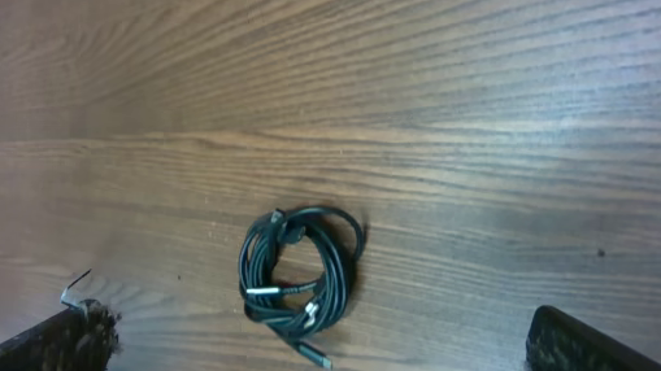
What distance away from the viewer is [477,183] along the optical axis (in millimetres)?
266

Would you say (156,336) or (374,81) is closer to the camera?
(374,81)

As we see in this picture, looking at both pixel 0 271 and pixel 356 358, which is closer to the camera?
pixel 356 358

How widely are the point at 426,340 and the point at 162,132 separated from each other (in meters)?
0.305

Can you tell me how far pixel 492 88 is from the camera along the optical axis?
256mm

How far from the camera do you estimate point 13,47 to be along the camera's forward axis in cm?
55.2

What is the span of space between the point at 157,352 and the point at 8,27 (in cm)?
47.8

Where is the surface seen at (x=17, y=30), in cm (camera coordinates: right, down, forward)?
(-41.5, -20.6, 54.2)

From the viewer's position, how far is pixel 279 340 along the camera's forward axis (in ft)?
1.176

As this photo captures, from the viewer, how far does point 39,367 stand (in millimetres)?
69

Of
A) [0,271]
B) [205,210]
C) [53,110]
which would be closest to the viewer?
[205,210]

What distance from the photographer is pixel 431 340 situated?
0.954 feet

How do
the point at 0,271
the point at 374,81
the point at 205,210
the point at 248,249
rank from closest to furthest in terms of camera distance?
1. the point at 374,81
2. the point at 248,249
3. the point at 205,210
4. the point at 0,271

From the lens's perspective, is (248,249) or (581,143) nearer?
(581,143)

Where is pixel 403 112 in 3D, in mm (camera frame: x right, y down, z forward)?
(49, -50, 286)

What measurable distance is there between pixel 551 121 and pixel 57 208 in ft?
1.819

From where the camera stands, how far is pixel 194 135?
39.0 cm

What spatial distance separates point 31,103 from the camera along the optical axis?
53.7 centimetres

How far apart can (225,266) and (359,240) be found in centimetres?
14.2

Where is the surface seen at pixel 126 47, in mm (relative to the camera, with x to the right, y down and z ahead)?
(-213, -144, 431)

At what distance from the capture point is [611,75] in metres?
0.226

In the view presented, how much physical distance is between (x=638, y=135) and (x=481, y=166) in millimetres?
82

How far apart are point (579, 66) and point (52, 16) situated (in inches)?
22.18
